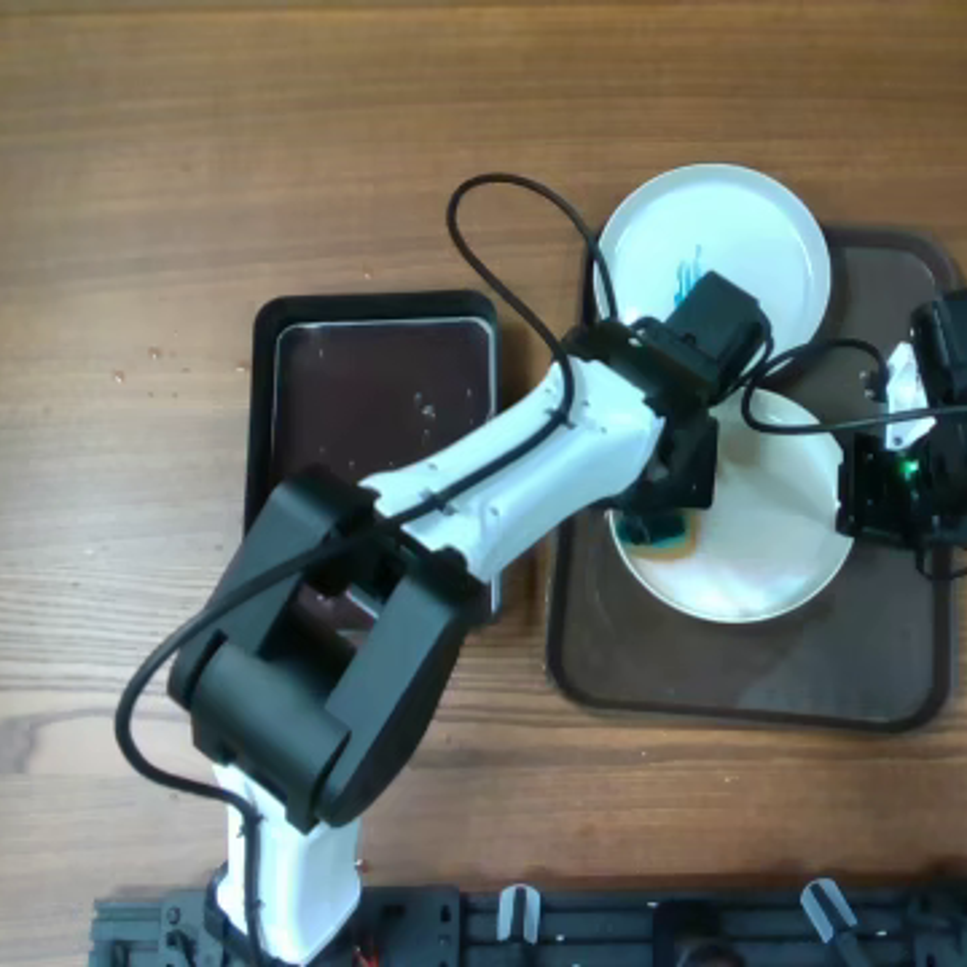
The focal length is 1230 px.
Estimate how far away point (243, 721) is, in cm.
48.8
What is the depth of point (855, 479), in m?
0.817
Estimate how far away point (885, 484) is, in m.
0.820
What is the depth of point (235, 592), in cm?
48.4
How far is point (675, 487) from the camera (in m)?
0.815
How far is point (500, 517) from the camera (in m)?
0.517
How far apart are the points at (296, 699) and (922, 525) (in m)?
0.465
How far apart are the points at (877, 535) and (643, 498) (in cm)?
16.0
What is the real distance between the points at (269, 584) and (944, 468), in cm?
43.9
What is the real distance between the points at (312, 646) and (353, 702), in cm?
4.1
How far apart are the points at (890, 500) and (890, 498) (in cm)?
0.2
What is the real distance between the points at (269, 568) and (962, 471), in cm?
39.7
